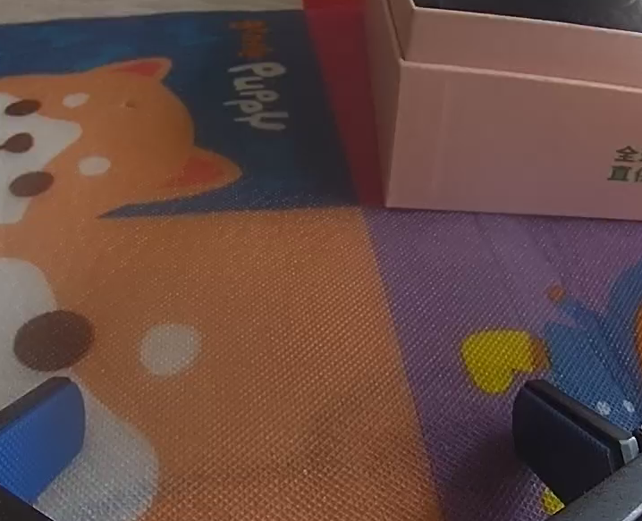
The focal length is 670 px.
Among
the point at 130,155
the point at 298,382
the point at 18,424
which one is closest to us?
the point at 18,424

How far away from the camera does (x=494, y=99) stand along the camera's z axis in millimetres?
190

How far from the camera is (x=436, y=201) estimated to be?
0.215 meters

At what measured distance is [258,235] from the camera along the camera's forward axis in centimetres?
20.7

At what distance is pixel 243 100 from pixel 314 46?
6.8cm

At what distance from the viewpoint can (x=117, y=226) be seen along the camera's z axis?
20.8 cm

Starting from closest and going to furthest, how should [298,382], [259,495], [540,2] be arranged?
[259,495] → [298,382] → [540,2]

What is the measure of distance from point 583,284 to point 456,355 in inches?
2.07

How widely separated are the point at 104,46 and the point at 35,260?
0.554 feet

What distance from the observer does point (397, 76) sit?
0.636 feet

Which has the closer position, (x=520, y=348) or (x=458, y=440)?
(x=458, y=440)

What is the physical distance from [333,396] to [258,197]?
0.085m

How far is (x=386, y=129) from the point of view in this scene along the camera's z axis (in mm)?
217

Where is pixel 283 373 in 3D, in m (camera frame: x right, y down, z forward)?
(-0.009, 0.029, 0.167)

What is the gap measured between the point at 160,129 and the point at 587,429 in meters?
0.201

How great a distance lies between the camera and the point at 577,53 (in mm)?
180

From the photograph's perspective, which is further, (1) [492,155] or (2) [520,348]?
(1) [492,155]

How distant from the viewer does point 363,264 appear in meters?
0.199

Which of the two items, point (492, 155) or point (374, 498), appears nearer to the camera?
point (374, 498)

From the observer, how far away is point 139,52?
314mm

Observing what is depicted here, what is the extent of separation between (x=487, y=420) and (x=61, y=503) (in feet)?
0.332

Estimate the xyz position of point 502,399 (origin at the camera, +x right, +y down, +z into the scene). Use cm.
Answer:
(4.6, 3.5, 16.1)

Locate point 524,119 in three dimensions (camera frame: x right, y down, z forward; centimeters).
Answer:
(6.2, -4.2, 19.3)
